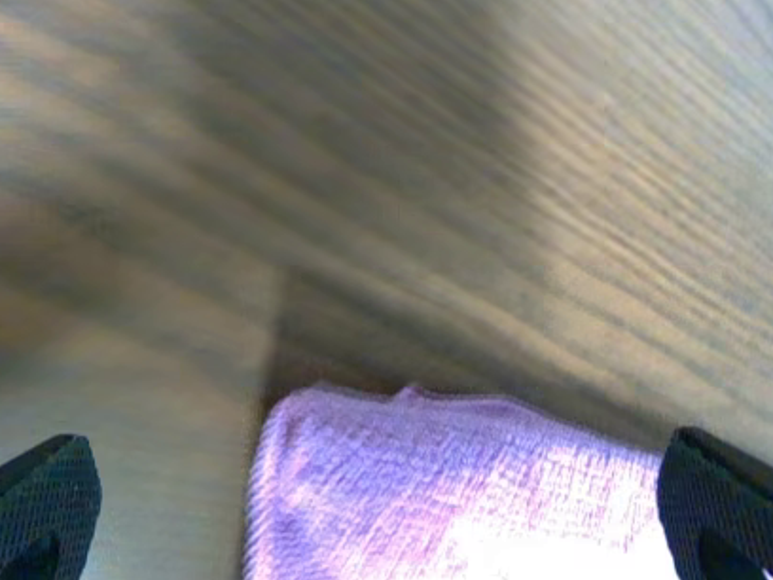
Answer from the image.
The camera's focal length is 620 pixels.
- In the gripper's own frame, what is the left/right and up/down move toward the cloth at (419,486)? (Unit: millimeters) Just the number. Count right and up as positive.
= (+14, -53)
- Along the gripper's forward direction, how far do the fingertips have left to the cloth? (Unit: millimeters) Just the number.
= 43
